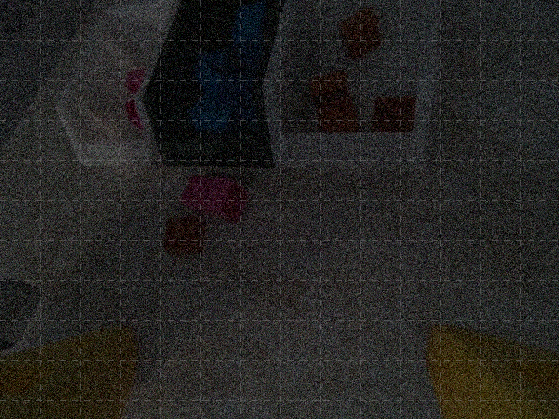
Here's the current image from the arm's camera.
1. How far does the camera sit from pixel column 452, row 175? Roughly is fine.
27 cm
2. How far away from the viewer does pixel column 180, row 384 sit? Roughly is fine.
28 cm
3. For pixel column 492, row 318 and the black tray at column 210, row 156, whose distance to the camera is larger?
The black tray at column 210, row 156
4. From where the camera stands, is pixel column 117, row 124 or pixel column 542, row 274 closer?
Pixel column 542, row 274
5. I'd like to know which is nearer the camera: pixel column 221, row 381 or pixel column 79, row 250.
Pixel column 221, row 381
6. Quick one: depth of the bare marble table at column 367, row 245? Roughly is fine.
27 cm
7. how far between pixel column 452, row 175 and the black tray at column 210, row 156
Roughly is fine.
21 cm
